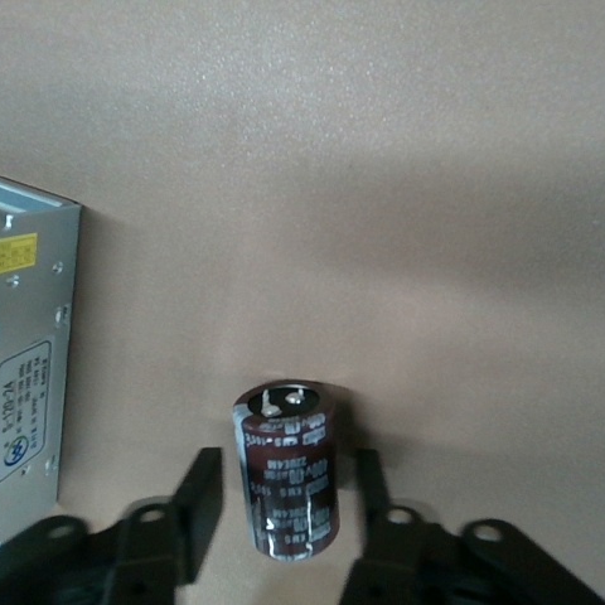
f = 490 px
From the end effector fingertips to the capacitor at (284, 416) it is 0.041 meters.
